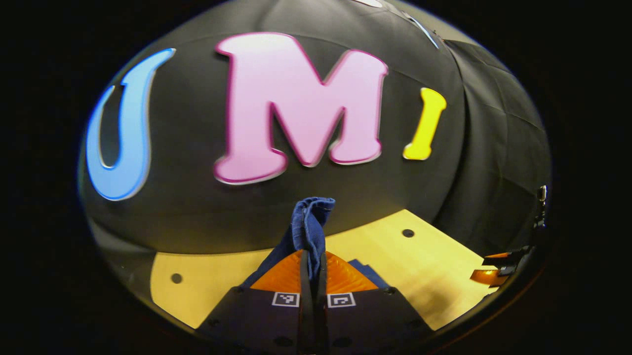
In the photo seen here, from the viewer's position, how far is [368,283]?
0.07 meters

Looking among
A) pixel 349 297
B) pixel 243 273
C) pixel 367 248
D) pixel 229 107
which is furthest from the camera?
pixel 367 248

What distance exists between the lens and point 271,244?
0.42m

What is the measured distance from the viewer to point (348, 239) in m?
0.51

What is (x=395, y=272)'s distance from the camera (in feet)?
1.22

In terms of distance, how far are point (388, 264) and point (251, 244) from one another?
0.44 m

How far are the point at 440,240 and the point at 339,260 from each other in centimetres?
66.6

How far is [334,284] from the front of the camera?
7.8 centimetres

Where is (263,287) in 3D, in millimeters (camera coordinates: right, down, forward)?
(-31, 73, 70)

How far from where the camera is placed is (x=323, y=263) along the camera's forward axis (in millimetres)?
108

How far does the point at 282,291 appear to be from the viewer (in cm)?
6.8

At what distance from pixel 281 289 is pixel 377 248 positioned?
0.51 m

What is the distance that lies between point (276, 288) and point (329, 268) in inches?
1.76

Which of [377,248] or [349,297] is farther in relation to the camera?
[377,248]

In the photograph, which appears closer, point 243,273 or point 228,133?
point 228,133

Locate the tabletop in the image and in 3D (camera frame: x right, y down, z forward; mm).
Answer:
(419, 266), at (361, 340, 375)

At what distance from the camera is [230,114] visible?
22.9 cm

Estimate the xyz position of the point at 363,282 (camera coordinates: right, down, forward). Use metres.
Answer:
(0.031, 0.075, 0.078)

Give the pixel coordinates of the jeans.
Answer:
(310,231)
